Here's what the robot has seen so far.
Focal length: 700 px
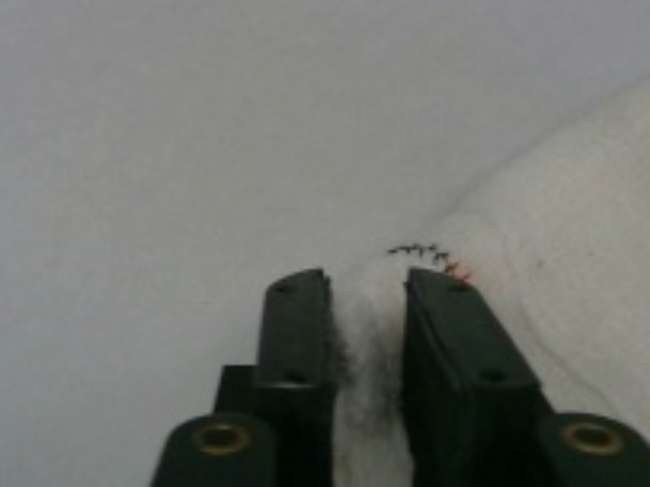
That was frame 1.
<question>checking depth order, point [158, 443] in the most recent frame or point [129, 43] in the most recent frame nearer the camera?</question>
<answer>point [158, 443] in the most recent frame</answer>
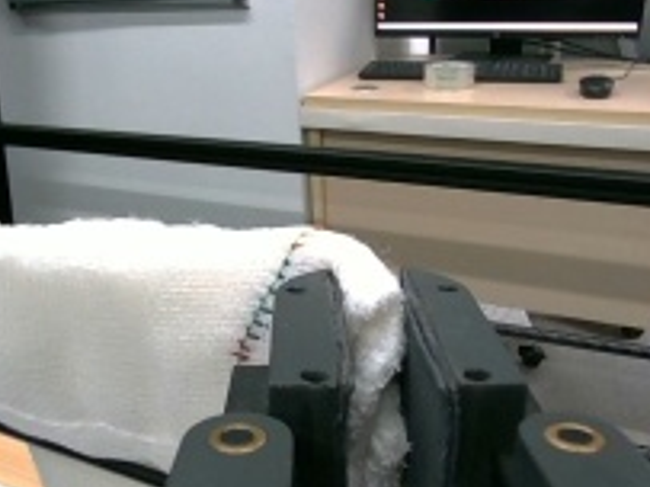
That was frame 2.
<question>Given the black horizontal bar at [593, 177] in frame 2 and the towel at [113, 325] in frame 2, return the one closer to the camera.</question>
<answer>the towel</answer>
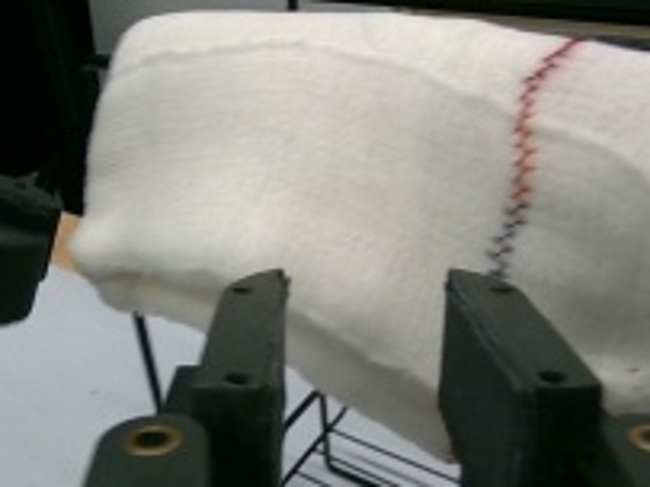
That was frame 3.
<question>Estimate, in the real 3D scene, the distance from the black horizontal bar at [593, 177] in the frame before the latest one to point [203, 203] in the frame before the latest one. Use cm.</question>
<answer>about 94.9 cm</answer>
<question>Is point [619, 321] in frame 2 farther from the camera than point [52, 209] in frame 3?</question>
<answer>yes</answer>
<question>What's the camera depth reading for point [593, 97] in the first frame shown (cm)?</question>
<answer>about 15.3 cm</answer>
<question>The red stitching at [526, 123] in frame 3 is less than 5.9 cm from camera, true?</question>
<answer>no</answer>
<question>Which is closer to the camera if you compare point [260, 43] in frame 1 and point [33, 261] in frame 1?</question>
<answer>point [33, 261] in frame 1</answer>
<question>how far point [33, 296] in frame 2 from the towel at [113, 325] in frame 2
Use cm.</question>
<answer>about 2.1 cm</answer>
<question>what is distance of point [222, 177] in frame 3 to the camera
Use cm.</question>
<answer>about 15.9 cm</answer>
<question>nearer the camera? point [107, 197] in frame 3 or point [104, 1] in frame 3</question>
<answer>point [107, 197] in frame 3</answer>
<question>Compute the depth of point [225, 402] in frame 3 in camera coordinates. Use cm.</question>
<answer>about 7.1 cm</answer>
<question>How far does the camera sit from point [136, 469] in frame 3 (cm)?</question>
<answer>about 6.1 cm</answer>
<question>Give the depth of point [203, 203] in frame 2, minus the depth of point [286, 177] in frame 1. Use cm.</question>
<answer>150.5 cm</answer>
